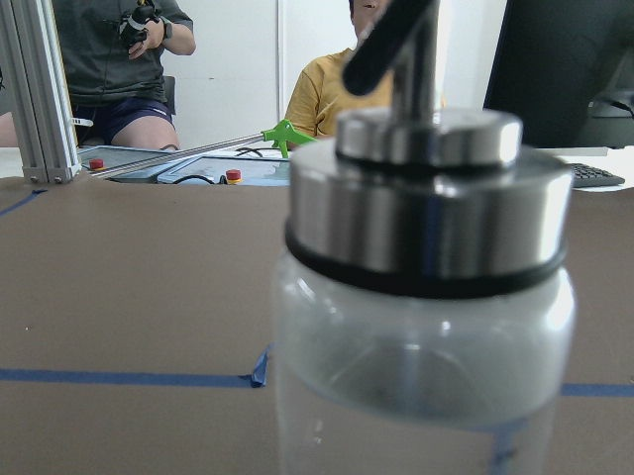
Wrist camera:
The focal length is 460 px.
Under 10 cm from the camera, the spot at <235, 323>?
No

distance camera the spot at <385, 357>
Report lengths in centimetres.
9.5 cm

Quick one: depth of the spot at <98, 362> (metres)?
0.285 m

